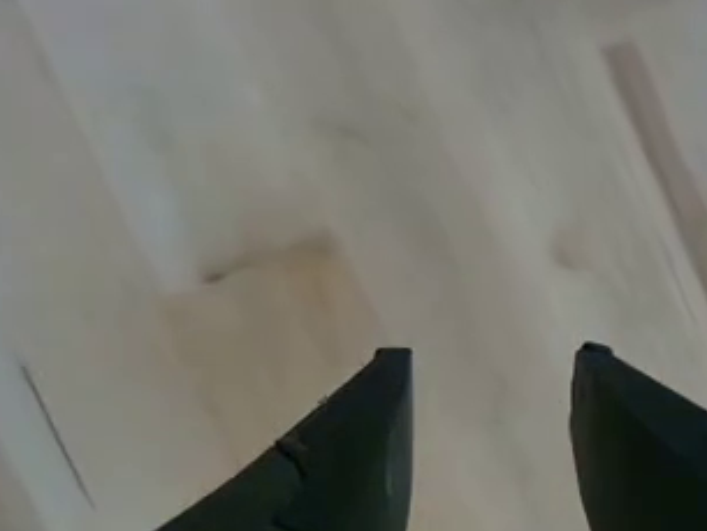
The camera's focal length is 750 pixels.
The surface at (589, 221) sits 200 mm from the camera.
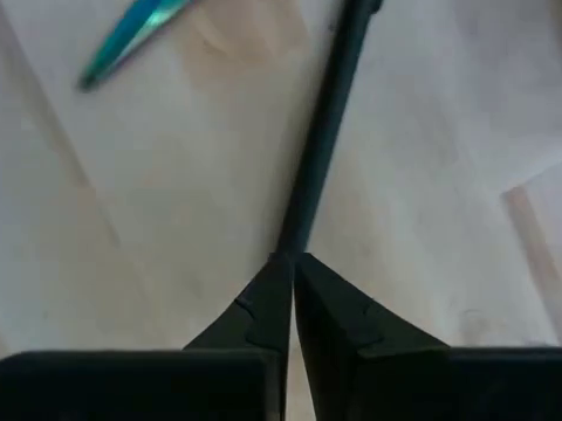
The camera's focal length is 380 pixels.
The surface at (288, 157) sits 132 mm from the camera.
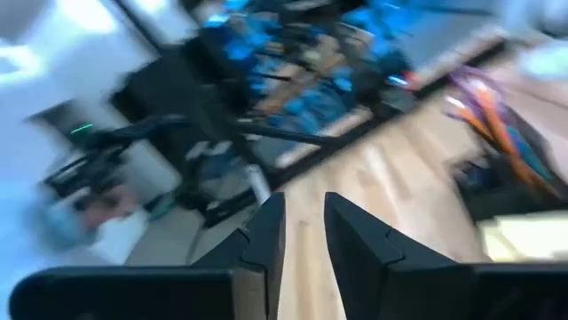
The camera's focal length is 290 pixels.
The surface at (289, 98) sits 1754 mm from the camera.
